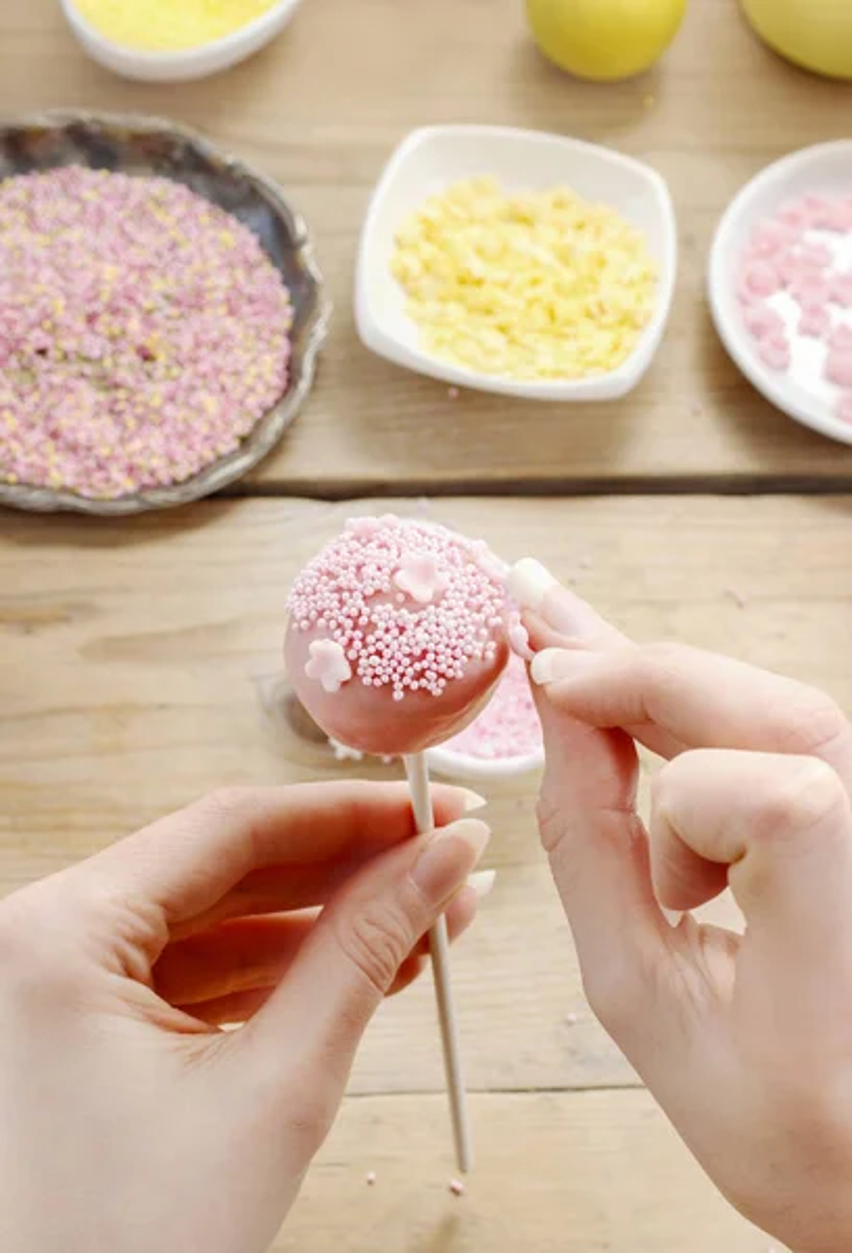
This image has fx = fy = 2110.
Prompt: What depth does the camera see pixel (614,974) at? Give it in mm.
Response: Approx. 348 mm

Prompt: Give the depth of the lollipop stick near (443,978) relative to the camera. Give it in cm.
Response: Approx. 40.6 cm

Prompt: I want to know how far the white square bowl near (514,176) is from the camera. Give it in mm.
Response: Approx. 565 mm

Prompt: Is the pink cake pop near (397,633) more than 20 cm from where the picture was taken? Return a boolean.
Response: True

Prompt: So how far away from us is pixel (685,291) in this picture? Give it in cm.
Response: Approx. 54.5 cm

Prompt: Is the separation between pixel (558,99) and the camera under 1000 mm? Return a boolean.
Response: True

